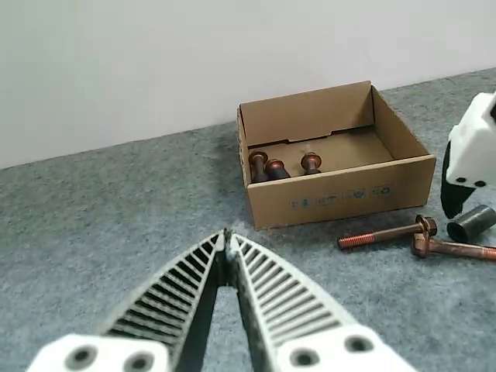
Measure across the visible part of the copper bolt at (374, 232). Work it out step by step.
True span ≈ 7.4 cm
Opposite edges: (339, 238), (436, 223)
Apparent span = √((436 - 339)² + (238 - 223)²) = 98 px
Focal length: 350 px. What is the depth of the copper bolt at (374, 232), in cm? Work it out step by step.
Depth = focal length × true span / apparent span = 350 × 7.4 / 98 = 26.4 cm
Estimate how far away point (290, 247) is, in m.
0.292
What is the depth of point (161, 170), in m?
0.412
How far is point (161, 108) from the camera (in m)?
0.458
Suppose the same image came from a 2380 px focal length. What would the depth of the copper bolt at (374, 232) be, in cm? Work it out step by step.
Depth = focal length × true span / apparent span = 2380 × 7.4 / 98 = 179.7 cm
